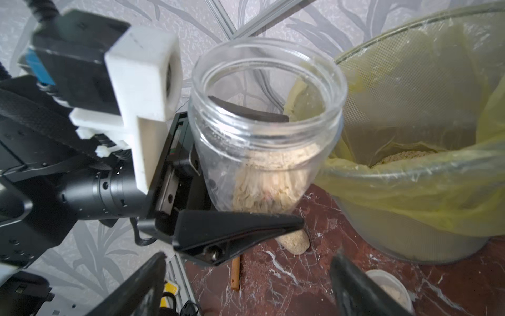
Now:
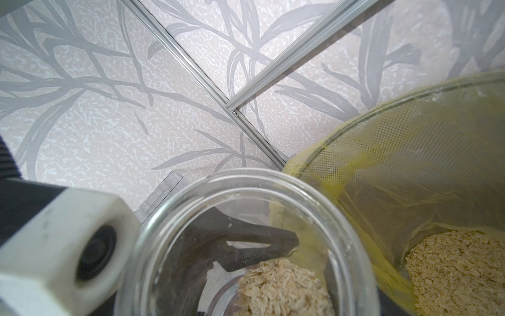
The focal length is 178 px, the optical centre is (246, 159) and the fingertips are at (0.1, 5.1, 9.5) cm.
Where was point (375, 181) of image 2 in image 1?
[361, 104]
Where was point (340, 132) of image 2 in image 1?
[345, 56]
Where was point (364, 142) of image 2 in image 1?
[361, 67]
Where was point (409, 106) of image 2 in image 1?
[401, 35]
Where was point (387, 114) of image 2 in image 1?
[384, 42]
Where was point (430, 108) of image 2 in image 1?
[416, 37]
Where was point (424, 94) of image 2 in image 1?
[415, 24]
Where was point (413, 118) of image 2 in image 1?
[402, 47]
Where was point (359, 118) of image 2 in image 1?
[362, 45]
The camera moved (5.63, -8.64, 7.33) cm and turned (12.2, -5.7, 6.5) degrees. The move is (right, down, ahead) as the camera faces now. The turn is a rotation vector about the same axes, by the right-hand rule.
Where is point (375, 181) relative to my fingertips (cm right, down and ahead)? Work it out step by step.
In image 1: (361, 104)
Lens distortion: small, but non-square pixels can throw off triangulation
Estimated depth: about 27.5 cm
Right of the camera: about 20.0 cm
Down from the camera: about 3.2 cm
Offset = (right, down, depth) - fingertips = (20.0, 3.2, 27.5) - (0.1, 5.1, 9.5) = (19.9, -1.9, 18.0) cm
Between the fingers? no
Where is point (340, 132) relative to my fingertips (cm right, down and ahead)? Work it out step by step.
In image 1: (345, 56)
Lens distortion: small, but non-square pixels can throw off triangulation
Estimated depth: about 25.4 cm
Right of the camera: about 13.5 cm
Down from the camera: about -3.6 cm
Offset = (right, down, depth) - fingertips = (13.5, -3.6, 25.4) - (0.1, 5.1, 9.5) = (13.4, -8.7, 15.9) cm
Between the fingers? no
